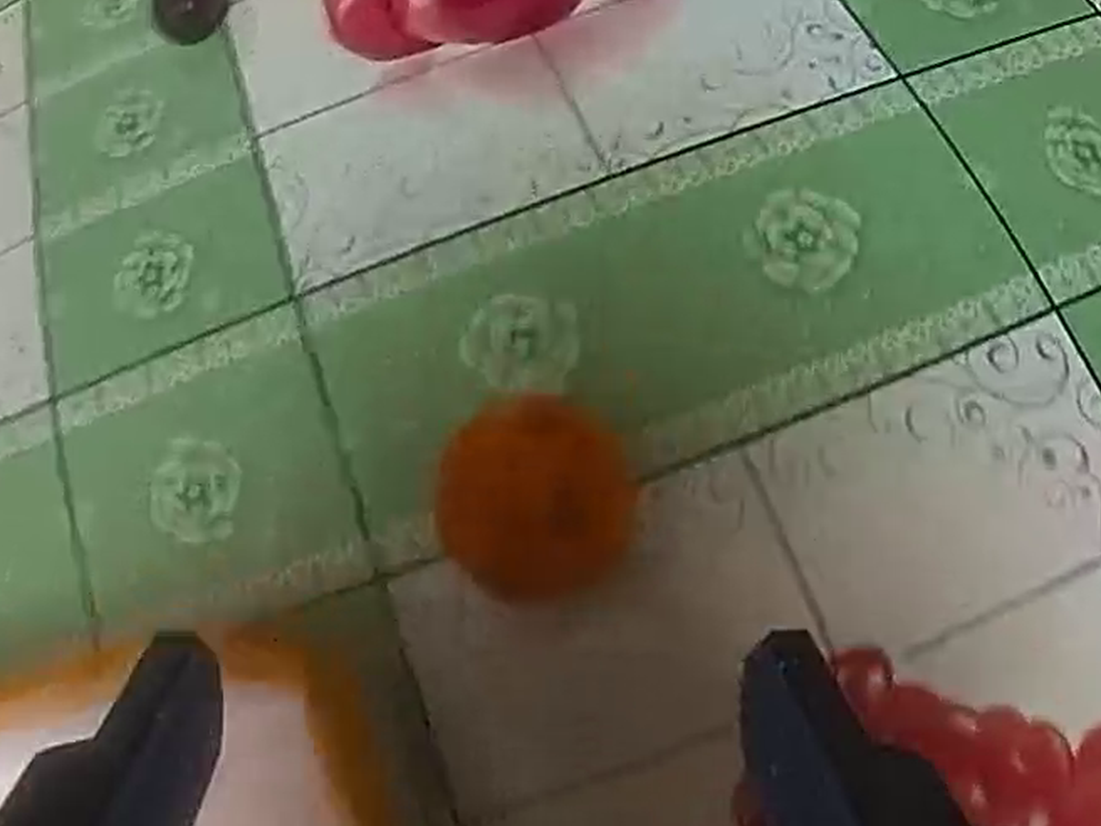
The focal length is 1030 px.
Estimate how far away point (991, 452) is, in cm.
16.7
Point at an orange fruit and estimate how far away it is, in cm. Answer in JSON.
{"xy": [534, 479], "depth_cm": 15.6}
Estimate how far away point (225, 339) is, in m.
0.207
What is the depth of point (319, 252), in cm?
21.1
